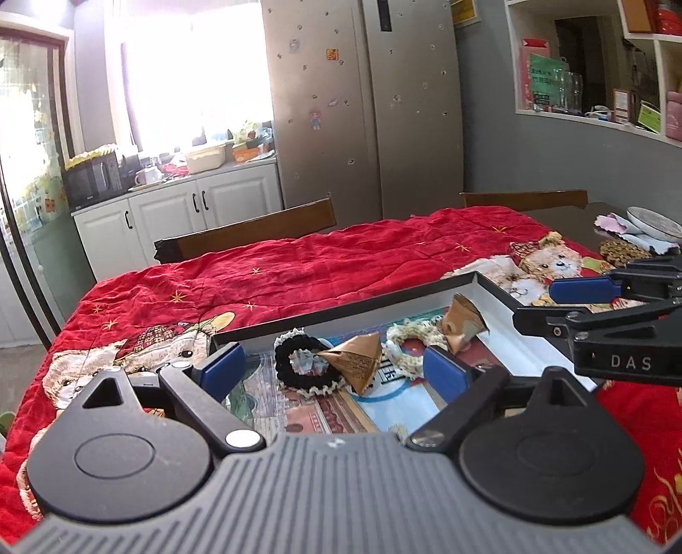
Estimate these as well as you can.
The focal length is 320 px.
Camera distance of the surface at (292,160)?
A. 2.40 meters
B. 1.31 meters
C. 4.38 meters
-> B
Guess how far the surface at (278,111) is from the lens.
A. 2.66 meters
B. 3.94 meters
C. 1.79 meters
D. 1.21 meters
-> D
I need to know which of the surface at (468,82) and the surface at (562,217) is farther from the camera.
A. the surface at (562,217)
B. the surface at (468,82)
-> B
